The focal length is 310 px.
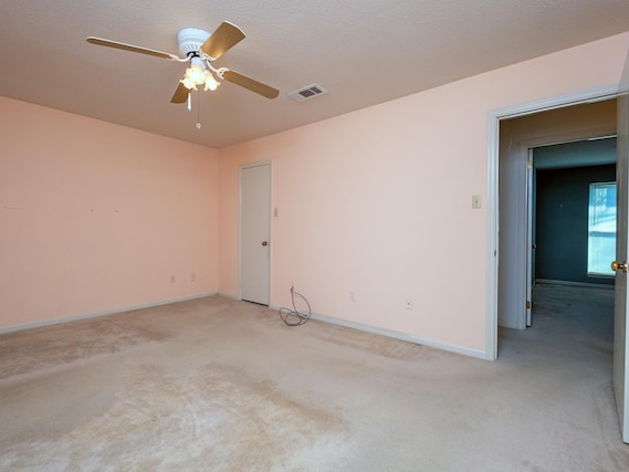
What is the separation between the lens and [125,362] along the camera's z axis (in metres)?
2.58

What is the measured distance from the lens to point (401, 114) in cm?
314

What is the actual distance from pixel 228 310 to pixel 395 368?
8.43ft

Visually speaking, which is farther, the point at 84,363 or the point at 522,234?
the point at 522,234

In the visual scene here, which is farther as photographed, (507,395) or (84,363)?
(84,363)

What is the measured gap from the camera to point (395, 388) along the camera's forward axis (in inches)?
86.3

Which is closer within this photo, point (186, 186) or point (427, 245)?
point (427, 245)

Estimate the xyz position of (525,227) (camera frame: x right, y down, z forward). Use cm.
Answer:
(235, -10, 347)

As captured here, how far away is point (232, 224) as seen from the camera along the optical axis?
198 inches

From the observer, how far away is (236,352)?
283cm

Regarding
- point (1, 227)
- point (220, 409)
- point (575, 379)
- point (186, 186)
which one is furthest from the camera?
point (186, 186)

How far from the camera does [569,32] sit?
2098 millimetres

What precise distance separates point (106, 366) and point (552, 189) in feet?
27.2

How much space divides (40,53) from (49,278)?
8.01ft

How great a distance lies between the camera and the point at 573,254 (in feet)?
21.2

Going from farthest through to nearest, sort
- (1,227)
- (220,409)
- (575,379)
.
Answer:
(1,227) > (575,379) > (220,409)

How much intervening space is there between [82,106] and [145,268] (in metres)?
2.14

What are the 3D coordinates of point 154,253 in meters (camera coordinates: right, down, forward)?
(-2.34, 0.26, 4.43)

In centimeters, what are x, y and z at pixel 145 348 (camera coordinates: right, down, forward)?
(-160, 107, 287)

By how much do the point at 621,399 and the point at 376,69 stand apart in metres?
2.69

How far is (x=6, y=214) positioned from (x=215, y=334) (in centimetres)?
257

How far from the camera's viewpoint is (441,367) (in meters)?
2.52

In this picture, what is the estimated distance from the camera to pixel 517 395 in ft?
6.92
